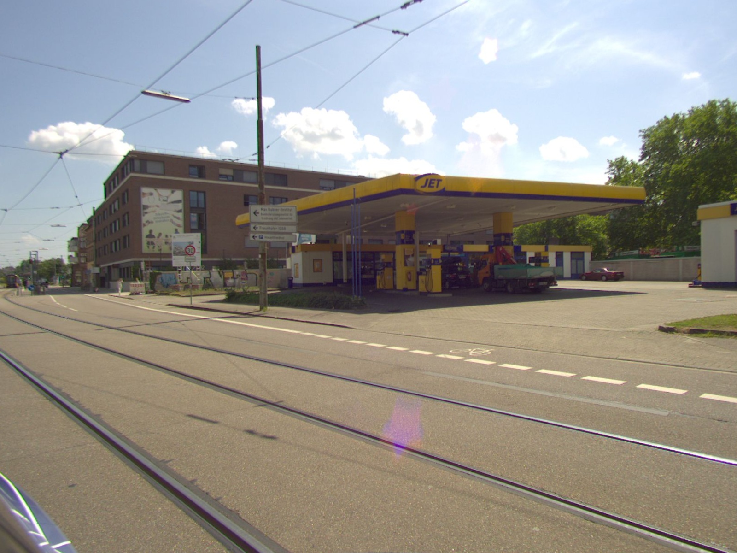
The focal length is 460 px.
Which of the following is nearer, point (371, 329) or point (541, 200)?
point (371, 329)

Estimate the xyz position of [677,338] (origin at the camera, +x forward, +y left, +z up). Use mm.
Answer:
(9217, -6385, -1234)

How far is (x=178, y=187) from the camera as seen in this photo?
62.7 meters

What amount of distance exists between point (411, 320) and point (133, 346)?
7840 millimetres

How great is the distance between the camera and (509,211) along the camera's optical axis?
1100 inches

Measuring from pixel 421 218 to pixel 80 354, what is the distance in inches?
907

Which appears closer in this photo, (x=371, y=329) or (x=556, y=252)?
(x=371, y=329)

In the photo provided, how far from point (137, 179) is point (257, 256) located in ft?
59.1

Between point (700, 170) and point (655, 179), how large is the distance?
20.7 feet

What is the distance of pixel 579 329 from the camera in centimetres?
1119

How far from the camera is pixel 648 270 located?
41.9 metres

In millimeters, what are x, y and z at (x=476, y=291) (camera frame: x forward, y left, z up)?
(27500, -6520, -866)

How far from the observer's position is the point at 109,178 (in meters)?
73.6

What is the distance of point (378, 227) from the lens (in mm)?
35297

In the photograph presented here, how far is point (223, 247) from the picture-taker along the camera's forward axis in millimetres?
65644

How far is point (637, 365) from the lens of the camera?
722 cm

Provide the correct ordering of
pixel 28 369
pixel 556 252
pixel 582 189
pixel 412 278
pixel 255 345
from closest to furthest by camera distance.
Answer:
pixel 28 369 < pixel 255 345 < pixel 582 189 < pixel 412 278 < pixel 556 252

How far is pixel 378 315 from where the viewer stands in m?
16.2

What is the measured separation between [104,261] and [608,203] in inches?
3119

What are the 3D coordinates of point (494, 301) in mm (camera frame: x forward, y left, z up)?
(20100, -5590, -1065)

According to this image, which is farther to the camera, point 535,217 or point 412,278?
point 535,217

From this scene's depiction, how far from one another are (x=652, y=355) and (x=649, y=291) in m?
17.7

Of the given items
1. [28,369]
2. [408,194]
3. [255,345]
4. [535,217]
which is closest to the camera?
[28,369]
